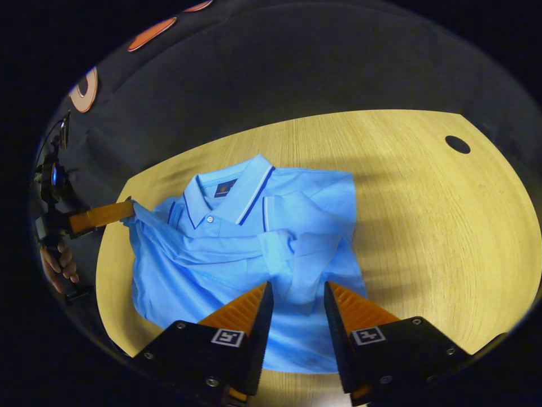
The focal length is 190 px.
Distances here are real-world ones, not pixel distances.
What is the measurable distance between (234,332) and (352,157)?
25.7 cm

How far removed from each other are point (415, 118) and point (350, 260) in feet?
1.109

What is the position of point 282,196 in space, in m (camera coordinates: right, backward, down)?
(0.014, -0.219, -0.009)

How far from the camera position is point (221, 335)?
64 mm

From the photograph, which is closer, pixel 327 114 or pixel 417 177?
pixel 417 177

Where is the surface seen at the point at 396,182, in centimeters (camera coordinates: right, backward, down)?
(15.4, -18.6, -3.2)

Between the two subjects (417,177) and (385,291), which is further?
(417,177)

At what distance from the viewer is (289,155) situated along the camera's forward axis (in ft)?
0.900

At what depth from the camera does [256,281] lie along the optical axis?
0.558 feet

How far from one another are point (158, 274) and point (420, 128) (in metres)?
0.504

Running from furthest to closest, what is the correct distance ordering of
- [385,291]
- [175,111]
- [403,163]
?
[175,111], [403,163], [385,291]

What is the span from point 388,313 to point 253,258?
148 mm

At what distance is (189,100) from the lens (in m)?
0.273

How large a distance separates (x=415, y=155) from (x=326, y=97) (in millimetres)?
194

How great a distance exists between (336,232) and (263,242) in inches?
2.99

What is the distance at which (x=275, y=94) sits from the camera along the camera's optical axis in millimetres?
270

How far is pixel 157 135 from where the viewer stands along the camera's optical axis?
356 millimetres

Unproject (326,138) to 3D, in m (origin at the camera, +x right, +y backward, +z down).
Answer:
(0.088, -0.272, -0.122)

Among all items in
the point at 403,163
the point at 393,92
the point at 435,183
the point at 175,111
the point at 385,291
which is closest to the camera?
the point at 385,291

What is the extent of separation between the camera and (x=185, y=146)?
1.330 feet

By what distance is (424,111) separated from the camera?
0.236 m

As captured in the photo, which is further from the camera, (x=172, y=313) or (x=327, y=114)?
(x=327, y=114)

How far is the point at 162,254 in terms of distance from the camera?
0.216m
